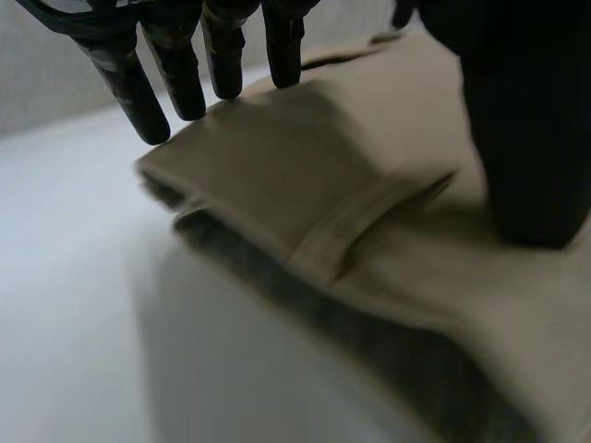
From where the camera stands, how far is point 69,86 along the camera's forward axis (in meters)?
0.560

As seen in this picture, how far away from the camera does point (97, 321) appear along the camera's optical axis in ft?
0.808

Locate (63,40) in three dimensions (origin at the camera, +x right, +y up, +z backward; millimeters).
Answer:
(-348, 276, -536)

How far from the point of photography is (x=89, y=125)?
553 mm

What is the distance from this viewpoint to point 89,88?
574 mm

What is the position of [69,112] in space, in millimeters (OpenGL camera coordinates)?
(-362, 180, -573)

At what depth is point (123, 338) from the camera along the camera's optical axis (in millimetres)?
236

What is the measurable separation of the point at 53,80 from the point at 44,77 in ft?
0.034

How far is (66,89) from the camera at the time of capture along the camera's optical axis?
0.560 metres

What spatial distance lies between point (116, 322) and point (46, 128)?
47.3 centimetres

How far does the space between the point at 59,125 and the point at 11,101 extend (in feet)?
0.211

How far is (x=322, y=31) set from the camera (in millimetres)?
735

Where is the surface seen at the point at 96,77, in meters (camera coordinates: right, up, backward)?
(-0.318, 0.235, -0.572)

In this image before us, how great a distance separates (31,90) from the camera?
1.768ft

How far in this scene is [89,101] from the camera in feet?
1.908
